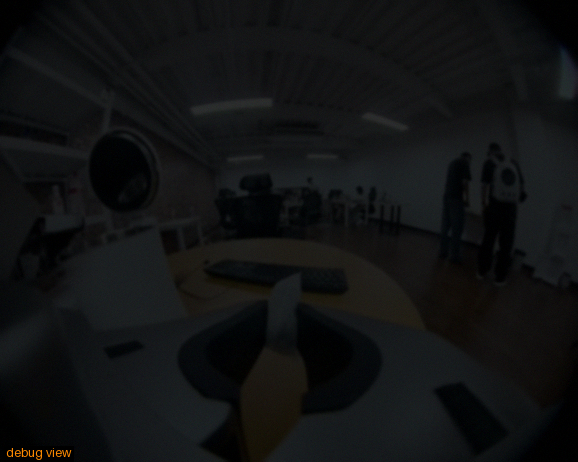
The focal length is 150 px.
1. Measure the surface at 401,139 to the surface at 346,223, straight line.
2.66 m
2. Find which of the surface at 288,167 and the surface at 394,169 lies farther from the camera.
The surface at 288,167
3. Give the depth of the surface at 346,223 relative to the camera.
3.79 m
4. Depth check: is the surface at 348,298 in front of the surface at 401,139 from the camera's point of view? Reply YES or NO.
YES
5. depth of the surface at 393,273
1.51 m
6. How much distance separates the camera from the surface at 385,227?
3.52 m
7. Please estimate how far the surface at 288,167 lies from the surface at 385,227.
3.60 m
